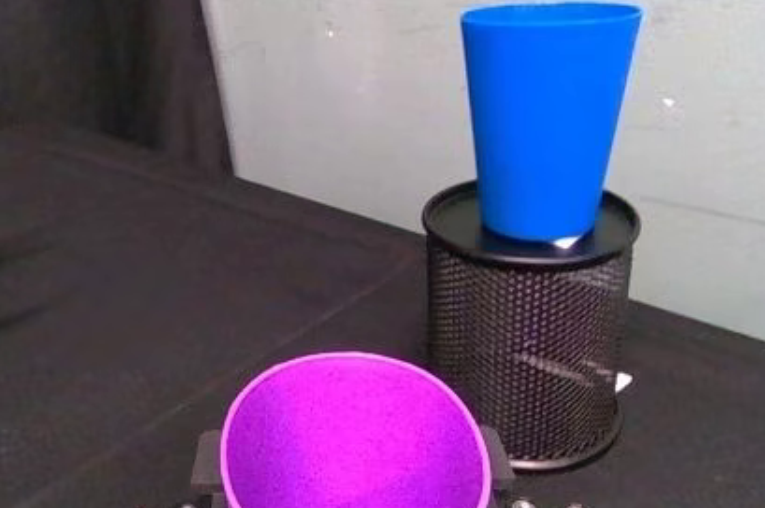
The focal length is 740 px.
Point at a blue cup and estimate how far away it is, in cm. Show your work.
Position in the image: (548, 116)
Edges: (472, 124), (618, 124)
Size in the image = 618 - 472 = 146 px
Physical size ≈ 5.1 cm
Depth = focal length * physical size / size in the image = 740 * 5.1 / 146 = 25.8 cm
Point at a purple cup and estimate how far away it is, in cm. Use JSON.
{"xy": [352, 473], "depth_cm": 17.0}
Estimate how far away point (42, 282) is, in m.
0.489
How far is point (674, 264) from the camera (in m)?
0.672
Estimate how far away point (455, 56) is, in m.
0.775
